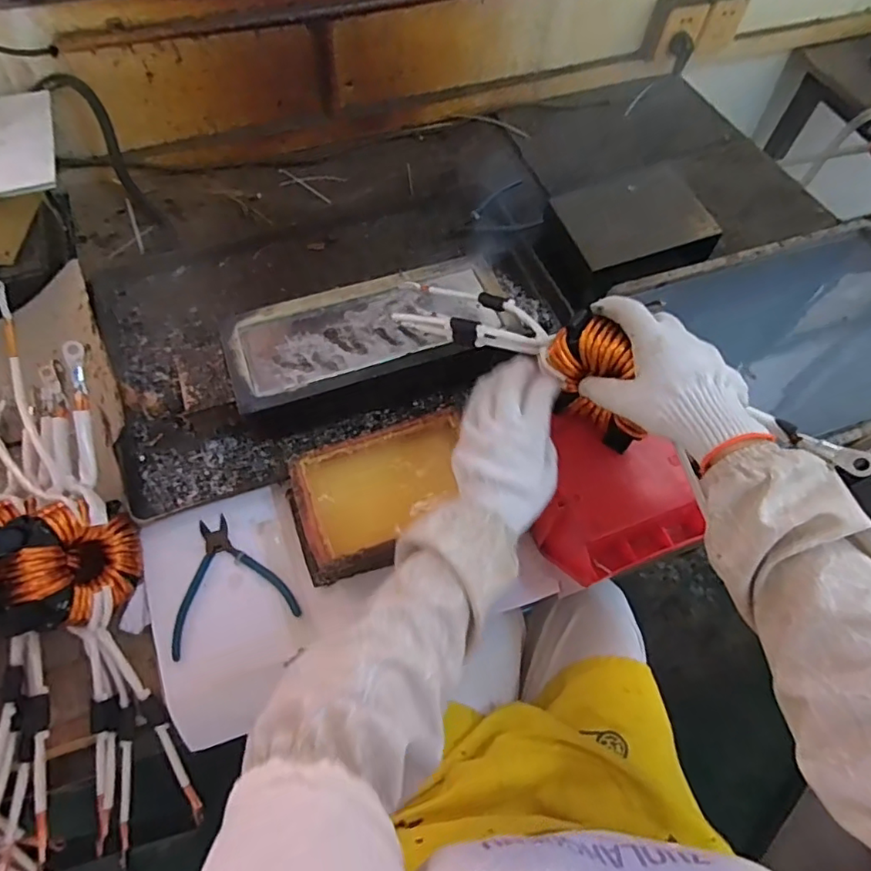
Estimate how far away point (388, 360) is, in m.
0.665
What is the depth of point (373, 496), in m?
0.590
